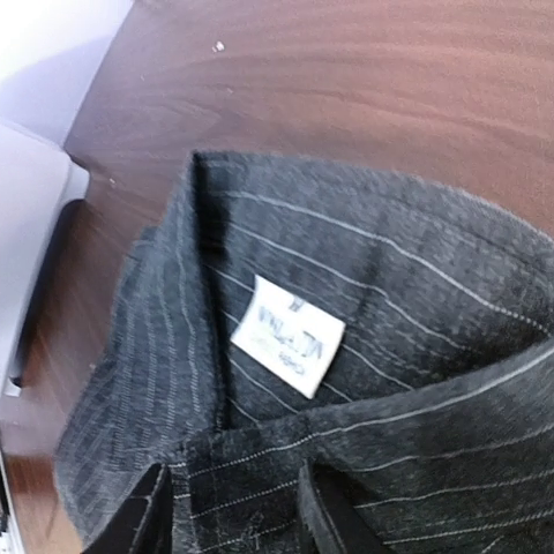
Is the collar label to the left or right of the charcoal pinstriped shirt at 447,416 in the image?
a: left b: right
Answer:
a
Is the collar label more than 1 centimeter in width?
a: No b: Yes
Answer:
b
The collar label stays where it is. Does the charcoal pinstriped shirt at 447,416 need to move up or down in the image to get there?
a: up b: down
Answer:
a
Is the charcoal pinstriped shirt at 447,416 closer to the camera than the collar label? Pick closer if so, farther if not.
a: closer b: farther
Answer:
a
